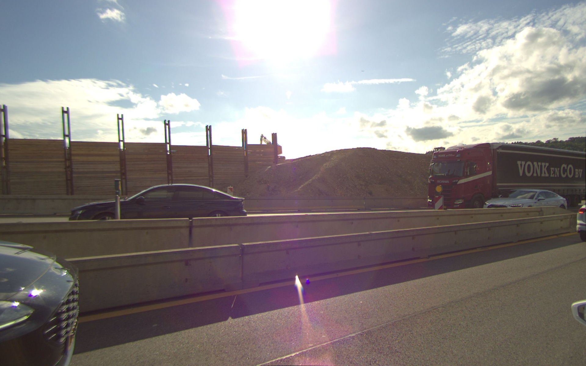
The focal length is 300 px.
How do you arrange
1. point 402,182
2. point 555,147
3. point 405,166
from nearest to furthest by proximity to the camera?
point 555,147 < point 402,182 < point 405,166

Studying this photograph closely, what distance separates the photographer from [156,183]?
2255 centimetres

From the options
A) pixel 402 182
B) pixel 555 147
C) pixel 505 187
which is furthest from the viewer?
pixel 402 182

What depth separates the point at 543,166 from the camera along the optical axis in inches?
816

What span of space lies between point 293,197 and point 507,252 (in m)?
11.1

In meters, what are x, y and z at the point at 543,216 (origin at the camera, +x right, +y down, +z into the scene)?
(7.82, 0.94, 9.49)

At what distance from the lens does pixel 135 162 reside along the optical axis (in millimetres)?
21809

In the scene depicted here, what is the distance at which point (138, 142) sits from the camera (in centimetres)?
2189

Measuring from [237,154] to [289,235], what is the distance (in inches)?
797

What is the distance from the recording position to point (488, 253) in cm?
764

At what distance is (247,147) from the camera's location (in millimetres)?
26457

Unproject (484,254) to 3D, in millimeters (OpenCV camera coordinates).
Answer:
(5502, 1942, 8738)

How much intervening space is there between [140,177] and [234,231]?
18.9 metres

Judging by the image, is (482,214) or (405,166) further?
(405,166)

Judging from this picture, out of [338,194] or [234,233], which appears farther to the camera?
[338,194]

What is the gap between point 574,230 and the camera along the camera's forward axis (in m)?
7.97

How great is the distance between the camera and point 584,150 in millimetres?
23746

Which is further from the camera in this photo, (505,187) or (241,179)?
(241,179)

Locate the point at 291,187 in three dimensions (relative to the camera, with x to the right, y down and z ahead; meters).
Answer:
(-0.25, 0.18, 21.38)

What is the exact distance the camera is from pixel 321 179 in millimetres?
23306

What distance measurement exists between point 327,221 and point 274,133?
856 inches

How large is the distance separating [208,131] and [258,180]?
6382 millimetres

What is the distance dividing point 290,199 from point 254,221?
10.6 meters
